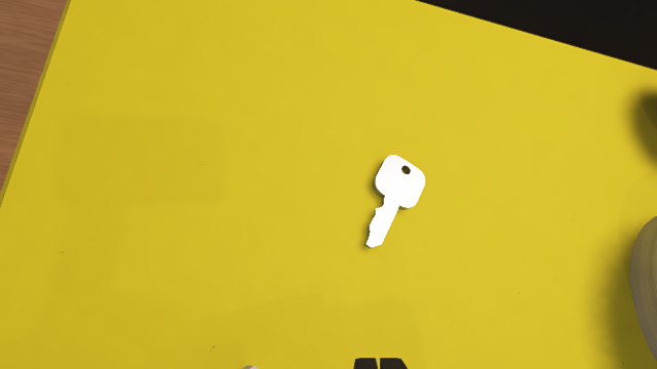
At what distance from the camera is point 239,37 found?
169mm

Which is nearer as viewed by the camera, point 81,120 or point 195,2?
point 81,120

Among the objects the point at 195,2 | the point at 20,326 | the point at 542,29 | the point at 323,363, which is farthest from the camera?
the point at 542,29

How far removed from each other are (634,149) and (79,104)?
0.249m

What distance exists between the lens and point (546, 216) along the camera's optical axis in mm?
184

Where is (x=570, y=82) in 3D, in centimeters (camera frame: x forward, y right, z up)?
(22.3, 12.5, 5.3)

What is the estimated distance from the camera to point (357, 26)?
0.626ft

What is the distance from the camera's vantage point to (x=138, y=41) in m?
0.155

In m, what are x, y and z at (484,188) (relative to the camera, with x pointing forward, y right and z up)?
(0.179, 0.065, -0.001)

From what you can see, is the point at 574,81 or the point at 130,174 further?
the point at 574,81

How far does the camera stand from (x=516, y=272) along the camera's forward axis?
0.169 metres

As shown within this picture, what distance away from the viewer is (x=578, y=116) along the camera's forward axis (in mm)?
215

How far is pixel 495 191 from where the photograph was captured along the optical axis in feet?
0.593

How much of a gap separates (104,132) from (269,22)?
0.258 ft

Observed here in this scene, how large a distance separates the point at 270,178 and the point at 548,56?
16.7 cm

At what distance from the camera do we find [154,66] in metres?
0.153

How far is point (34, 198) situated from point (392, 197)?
0.376 ft
